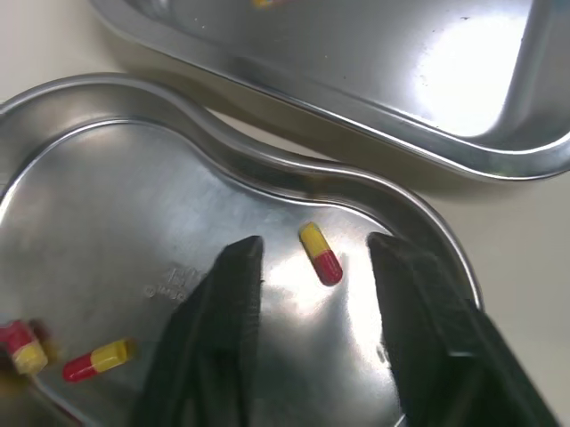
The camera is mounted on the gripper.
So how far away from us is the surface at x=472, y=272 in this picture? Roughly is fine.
10 cm, roughly.

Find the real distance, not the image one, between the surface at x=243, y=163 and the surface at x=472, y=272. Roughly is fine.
About 8 cm, straight-line.

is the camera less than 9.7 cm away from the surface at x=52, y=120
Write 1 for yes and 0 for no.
0

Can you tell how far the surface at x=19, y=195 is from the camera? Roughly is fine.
13 cm or so.

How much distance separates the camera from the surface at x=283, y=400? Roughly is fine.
Approximately 11 cm.

